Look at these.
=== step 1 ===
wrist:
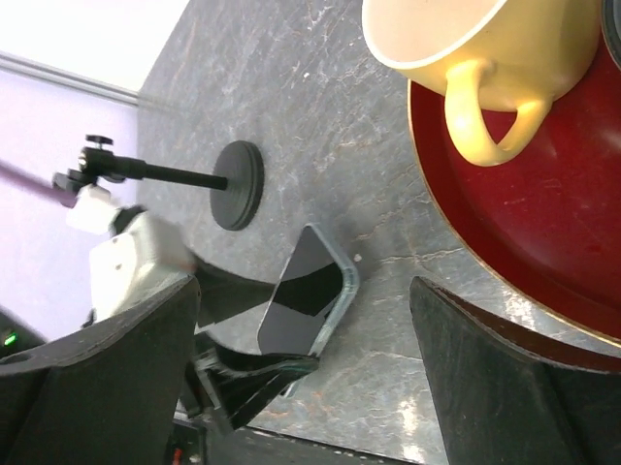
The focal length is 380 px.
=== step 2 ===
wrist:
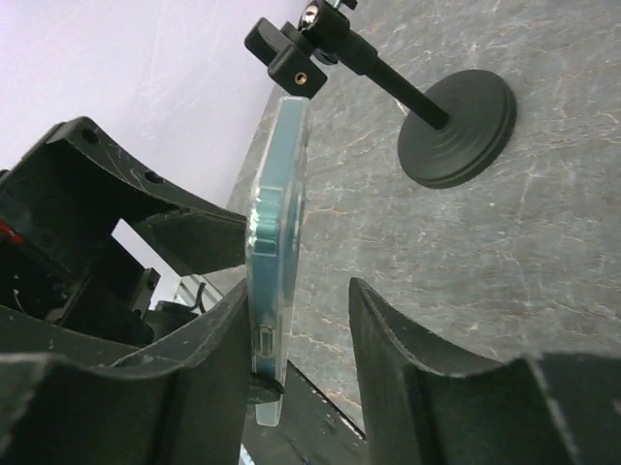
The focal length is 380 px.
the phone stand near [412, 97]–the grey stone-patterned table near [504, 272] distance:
15.4 cm
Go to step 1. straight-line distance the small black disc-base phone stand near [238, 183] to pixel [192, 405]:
26.4 cm
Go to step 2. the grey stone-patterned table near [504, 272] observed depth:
27.4 cm
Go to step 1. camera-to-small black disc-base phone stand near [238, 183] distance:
44.4 cm
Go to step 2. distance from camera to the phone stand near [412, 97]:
30.5 cm
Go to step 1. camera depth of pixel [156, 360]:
10.8 cm
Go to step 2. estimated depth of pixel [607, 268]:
22.6 cm
